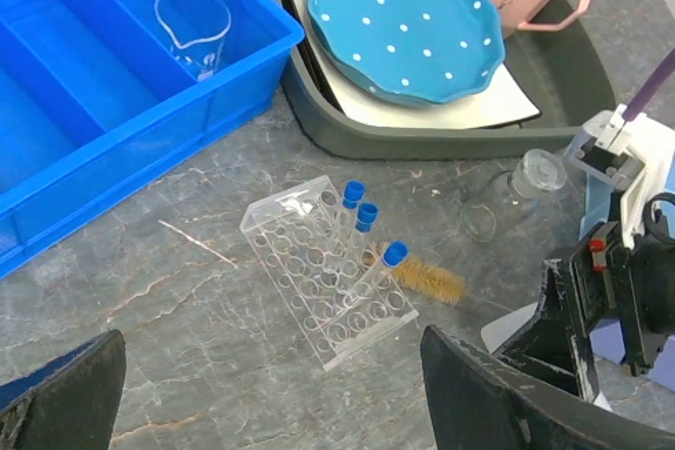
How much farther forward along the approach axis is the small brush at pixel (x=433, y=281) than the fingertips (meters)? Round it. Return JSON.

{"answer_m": 0.20}

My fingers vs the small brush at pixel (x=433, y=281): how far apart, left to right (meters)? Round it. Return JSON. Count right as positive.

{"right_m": 0.13}

